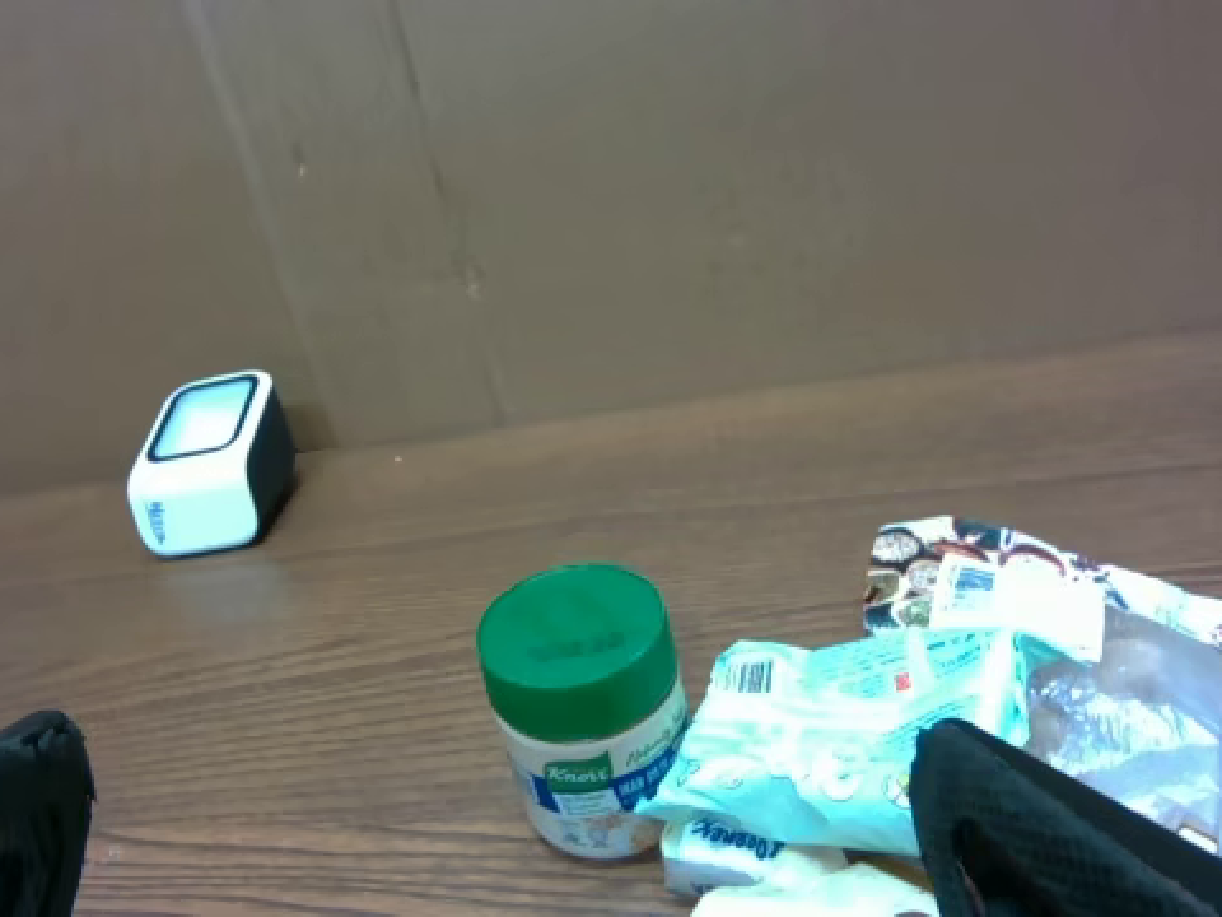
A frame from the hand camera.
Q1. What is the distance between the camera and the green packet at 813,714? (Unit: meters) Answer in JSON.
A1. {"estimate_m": 0.256}

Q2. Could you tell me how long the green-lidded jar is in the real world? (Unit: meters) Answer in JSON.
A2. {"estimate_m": 0.100}

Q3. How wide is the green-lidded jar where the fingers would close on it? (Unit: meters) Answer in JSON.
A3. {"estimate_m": 0.059}

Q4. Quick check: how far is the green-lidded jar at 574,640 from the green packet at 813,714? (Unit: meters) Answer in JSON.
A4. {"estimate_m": 0.078}

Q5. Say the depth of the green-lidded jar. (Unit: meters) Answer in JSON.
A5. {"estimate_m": 0.270}

